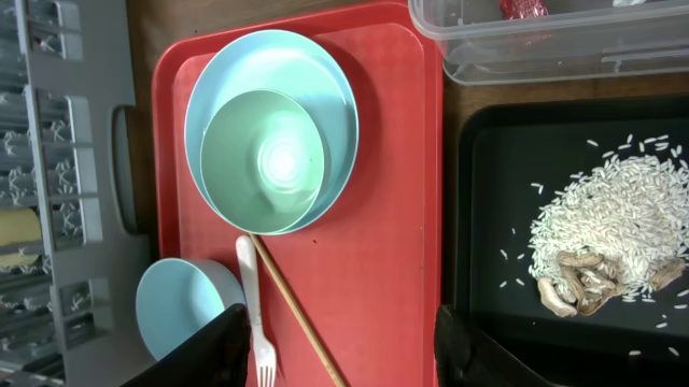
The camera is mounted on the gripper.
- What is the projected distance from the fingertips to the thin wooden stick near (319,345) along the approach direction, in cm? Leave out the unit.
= 17.1
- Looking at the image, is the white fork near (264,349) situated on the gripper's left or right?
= left
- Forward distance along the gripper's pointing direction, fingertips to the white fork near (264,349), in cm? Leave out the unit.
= 18.3
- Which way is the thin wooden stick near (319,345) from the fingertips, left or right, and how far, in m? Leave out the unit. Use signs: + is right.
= -0.022
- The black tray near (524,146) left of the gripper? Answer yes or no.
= no
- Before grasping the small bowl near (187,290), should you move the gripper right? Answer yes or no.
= no
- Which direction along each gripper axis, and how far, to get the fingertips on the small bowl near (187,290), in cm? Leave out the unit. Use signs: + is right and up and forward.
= (-17.3, -19.0, 23.4)
